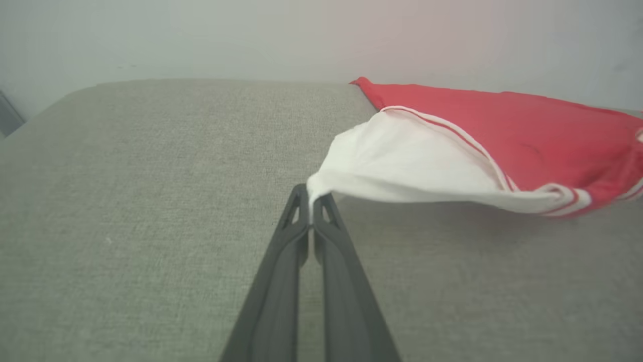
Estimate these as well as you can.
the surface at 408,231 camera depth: 17 cm
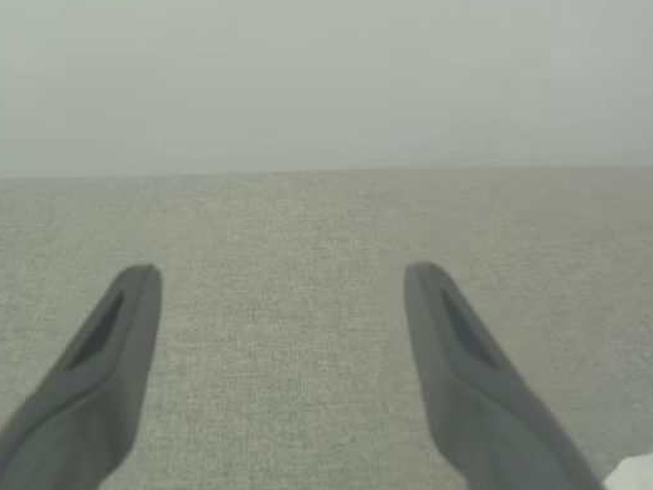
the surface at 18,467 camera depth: 7 cm
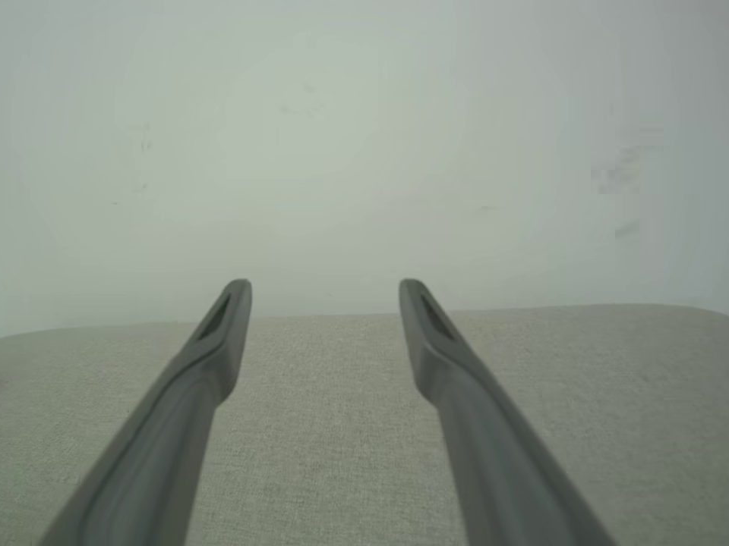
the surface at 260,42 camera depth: 52 cm
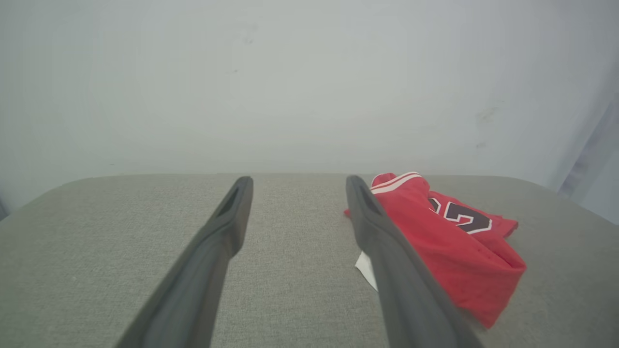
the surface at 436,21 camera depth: 59 cm
